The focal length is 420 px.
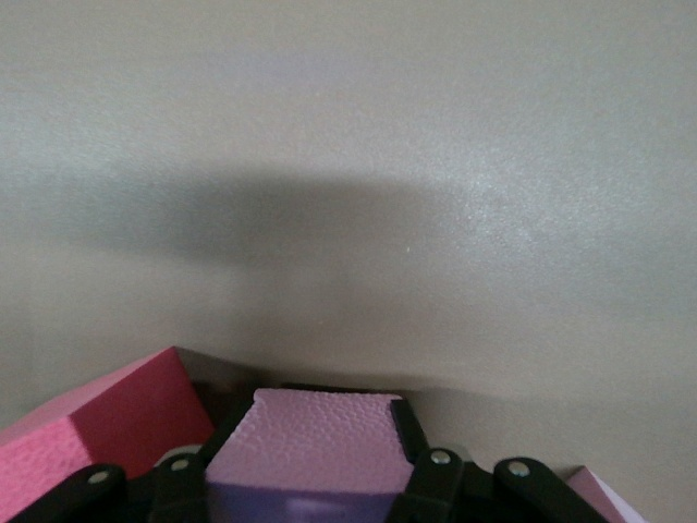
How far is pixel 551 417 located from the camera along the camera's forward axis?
0.17 m

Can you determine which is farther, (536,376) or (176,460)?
(536,376)

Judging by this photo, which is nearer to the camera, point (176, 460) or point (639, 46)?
point (176, 460)

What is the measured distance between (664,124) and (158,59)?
0.19 metres

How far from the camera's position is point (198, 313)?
0.560 feet

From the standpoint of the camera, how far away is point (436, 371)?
0.546ft

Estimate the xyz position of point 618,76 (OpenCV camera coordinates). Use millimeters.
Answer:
(95, -66, 148)

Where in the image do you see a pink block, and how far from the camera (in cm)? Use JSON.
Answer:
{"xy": [301, 440], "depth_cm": 12.6}

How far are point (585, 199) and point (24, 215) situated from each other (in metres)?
0.22

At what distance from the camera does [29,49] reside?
0.532ft

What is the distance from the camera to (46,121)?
0.17 meters

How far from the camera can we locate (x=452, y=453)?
0.376 ft

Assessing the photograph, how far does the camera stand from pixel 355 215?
161mm

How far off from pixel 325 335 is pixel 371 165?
0.07 meters

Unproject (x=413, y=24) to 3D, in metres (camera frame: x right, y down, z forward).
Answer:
(0.022, -0.086, 0.151)

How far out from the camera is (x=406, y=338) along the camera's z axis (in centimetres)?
16.6

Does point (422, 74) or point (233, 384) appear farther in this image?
point (233, 384)

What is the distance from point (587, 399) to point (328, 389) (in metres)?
0.10
